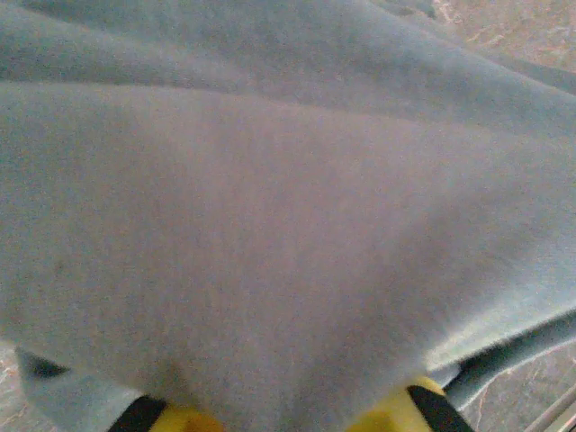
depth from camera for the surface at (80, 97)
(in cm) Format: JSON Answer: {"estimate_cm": 14.7}
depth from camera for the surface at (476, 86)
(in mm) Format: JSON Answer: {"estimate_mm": 235}
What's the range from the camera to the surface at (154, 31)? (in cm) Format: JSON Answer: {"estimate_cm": 17.5}
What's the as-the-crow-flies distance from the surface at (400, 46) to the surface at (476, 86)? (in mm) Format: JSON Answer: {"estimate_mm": 61}
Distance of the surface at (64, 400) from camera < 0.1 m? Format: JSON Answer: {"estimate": false}
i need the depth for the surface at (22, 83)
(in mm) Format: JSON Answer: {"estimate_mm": 150}
